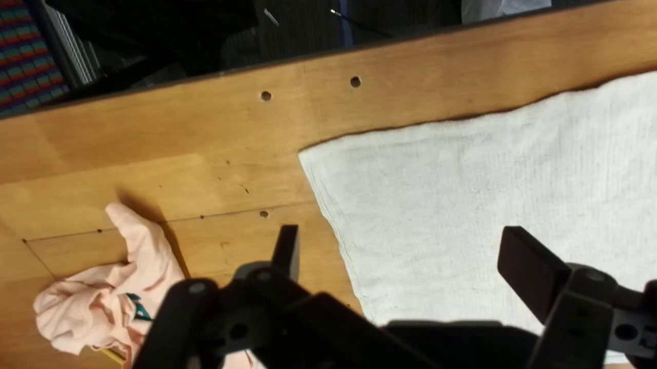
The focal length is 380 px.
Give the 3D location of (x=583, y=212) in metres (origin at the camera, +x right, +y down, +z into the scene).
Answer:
(0.251, 0.026, 0.373)

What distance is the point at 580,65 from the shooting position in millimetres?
304

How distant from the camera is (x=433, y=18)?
111.0 centimetres

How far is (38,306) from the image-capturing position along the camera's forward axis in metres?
0.47

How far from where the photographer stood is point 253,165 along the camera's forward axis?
374 millimetres

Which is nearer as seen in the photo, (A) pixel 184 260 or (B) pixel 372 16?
(A) pixel 184 260

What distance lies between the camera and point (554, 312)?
3.63 inches

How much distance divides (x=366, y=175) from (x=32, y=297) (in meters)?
0.49

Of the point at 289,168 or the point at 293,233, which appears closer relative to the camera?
the point at 293,233

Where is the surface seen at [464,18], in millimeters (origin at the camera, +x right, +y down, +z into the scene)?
(355, -449, 1001)

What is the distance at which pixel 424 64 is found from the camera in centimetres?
31.2

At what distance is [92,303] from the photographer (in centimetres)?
44.3

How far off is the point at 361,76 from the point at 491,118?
120mm

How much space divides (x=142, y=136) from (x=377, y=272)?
289mm

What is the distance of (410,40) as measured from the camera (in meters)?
0.30

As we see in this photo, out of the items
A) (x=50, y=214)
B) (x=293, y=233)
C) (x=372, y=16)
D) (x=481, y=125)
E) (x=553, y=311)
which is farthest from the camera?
(x=372, y=16)

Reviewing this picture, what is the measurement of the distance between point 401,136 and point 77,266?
1.402 feet
